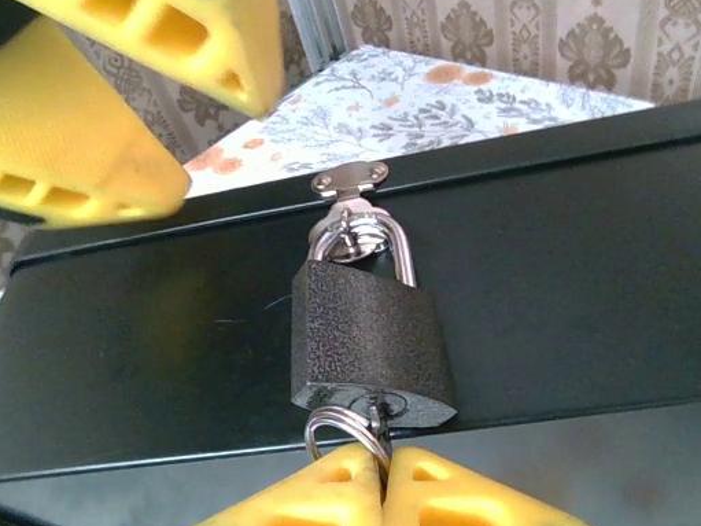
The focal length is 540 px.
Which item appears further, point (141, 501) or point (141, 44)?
point (141, 501)

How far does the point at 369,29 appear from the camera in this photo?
2.181 ft

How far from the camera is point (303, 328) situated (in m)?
0.10

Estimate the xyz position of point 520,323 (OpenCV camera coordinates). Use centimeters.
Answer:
(3.8, 1.4, 11.9)

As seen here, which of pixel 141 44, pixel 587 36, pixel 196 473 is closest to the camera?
pixel 141 44

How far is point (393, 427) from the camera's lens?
0.367 ft

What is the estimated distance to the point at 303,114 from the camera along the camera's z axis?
0.58 meters

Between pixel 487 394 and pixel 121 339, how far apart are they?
0.321 ft

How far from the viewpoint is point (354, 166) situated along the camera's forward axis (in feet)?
0.53

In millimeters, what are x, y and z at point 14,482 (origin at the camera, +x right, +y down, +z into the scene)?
(-82, 54, 133)

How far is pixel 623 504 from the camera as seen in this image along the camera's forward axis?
5.79 inches

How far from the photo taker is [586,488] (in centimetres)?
13.7

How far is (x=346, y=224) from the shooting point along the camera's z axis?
13.8cm

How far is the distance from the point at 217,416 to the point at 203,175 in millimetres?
451

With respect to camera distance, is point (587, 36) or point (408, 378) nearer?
point (408, 378)

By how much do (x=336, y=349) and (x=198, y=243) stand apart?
7.8cm

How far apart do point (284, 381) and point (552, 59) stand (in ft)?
1.61

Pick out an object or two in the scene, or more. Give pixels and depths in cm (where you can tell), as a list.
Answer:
- dark padlock [369,339]: 10.2 cm
- ring [338,433]
- key [379,419]: 9.8 cm
